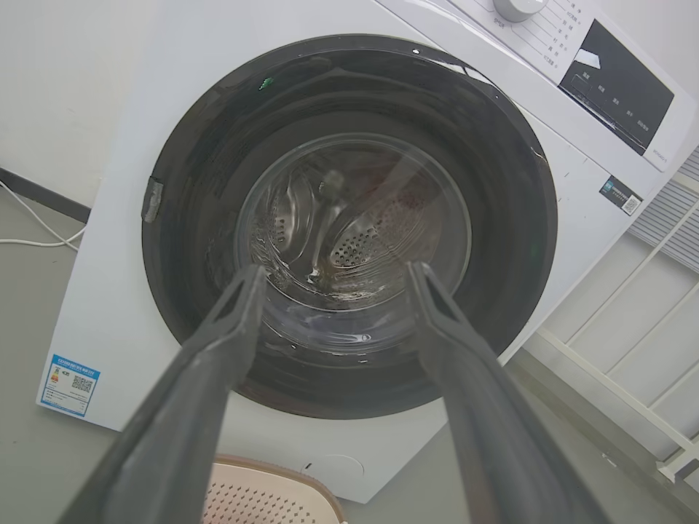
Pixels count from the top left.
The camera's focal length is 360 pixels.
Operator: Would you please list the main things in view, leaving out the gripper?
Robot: Washing machine, basket, white cable, white railing
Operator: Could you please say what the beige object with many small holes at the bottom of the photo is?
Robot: A plastic basket
Operator: Find the real distance, not the image one, between the door located at column 183, row 239 and pixel column 480, row 279.
Robot: About 37.3 centimetres.
Operator: Work out how far the door located at column 183, row 239 is from the camera's viewpoint.
Robot: About 40.9 centimetres.
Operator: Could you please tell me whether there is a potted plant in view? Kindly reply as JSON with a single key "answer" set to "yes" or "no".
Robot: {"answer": "no"}
Operator: Measure how far pixel column 373, row 434 and pixel column 617, row 123 are from each other.
Robot: About 57.7 centimetres.
Operator: Is it the case that pixel column 19, row 377 lies farther from the camera than pixel column 35, row 210? (yes/no)
Robot: No.
